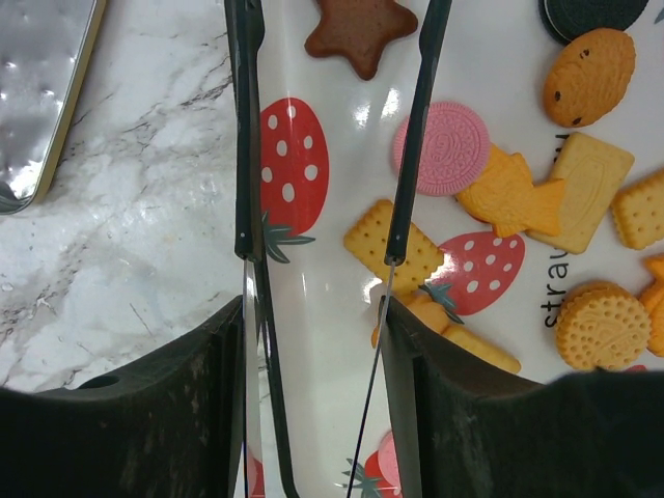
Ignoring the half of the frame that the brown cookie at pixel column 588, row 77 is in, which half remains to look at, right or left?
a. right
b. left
b
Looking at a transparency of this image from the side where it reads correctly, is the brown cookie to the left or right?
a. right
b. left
a
